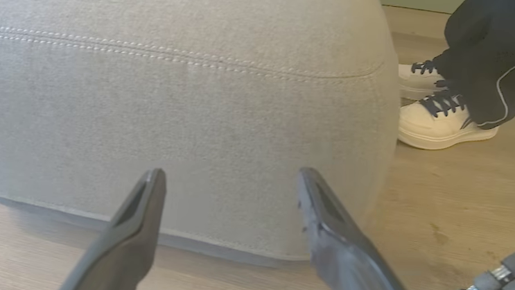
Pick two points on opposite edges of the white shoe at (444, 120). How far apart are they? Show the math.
True size ≈ 12.4 cm
Edge pixels: (439, 92), (450, 145)
Size in pixels = √((450 − 439)² + (145 − 92)²) = 54 px
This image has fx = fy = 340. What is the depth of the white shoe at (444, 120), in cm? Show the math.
Distance from the camera = focal length × true size ÷ size in pixels = 340 × 12.4 ÷ 54 = 78.1 cm
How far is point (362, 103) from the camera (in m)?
0.29
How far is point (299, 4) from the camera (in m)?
0.34
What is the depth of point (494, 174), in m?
0.71
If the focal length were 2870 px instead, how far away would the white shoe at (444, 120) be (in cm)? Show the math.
Distance from the camera = focal length × true size ÷ size in pixels = 2870 × 12.4 ÷ 54 = 659.0 cm
